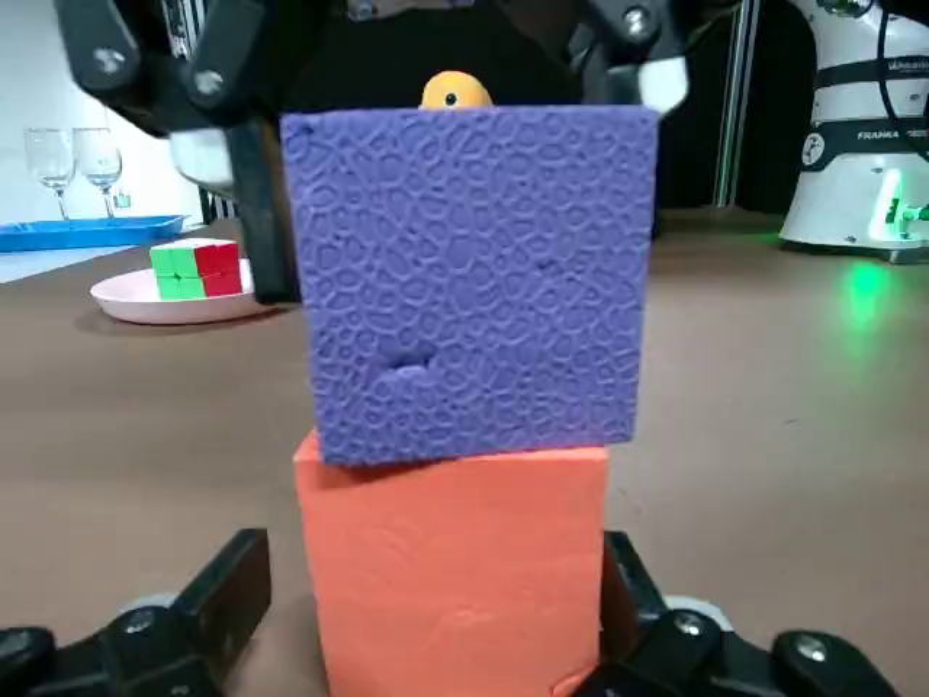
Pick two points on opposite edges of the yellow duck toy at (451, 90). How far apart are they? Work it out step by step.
Actual span ~ 8.7 cm
Opposite edges: (424, 90), (485, 90)
Span in pixels = 485 - 424 = 61 px
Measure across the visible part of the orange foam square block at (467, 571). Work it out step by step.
Actual span ~ 5.7 cm
Opposite edges: (310, 564), (600, 578)
Span in pixels = sqrt((600 - 310)**2 + (578 - 564)**2) = 290 px
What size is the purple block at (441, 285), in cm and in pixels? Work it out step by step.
Actual span ~ 5.7 cm
Opposite edges: (302, 290), (645, 278)
Span in pixels = sqrt((645 - 302)**2 + (290 - 278)**2) = 343 px
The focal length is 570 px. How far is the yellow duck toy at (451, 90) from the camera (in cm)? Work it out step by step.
Depth = focal length * actual span / span in pixels = 570 * 8.7 / 61 = 81.3 cm
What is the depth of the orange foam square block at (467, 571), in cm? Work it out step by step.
Depth = focal length * actual span / span in pixels = 570 * 5.7 / 290 = 11.2 cm
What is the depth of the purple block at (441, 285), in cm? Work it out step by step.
Depth = focal length * actual span / span in pixels = 570 * 5.7 / 343 = 9.5 cm
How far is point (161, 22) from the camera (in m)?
0.143
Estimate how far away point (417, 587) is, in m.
0.110
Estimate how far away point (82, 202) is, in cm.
108.7
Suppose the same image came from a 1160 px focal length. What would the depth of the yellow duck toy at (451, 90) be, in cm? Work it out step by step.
Depth = focal length * actual span / span in pixels = 1160 * 8.7 / 61 = 165.4 cm
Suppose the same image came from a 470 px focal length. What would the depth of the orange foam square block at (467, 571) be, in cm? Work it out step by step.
Depth = focal length * actual span / span in pixels = 470 * 5.7 / 290 = 9.2 cm
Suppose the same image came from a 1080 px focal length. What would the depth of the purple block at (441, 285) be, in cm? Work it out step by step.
Depth = focal length * actual span / span in pixels = 1080 * 5.7 / 343 = 17.9 cm
